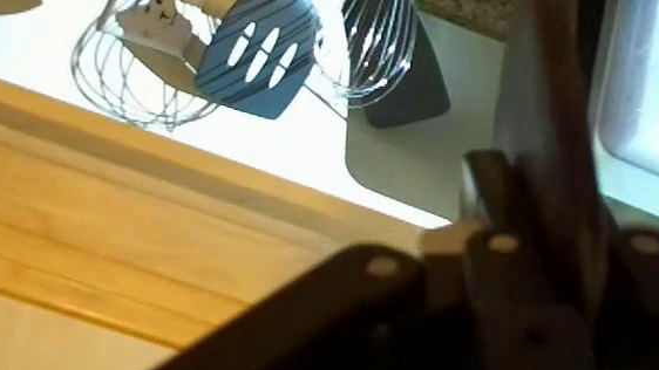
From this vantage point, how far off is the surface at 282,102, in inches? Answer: 28.3 inches
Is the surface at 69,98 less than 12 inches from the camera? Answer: No
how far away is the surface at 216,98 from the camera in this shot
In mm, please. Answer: 706 millimeters
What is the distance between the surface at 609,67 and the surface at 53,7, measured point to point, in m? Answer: 0.449 meters
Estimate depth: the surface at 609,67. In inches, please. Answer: 26.0 inches
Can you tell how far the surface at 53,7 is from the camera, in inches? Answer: 27.8 inches
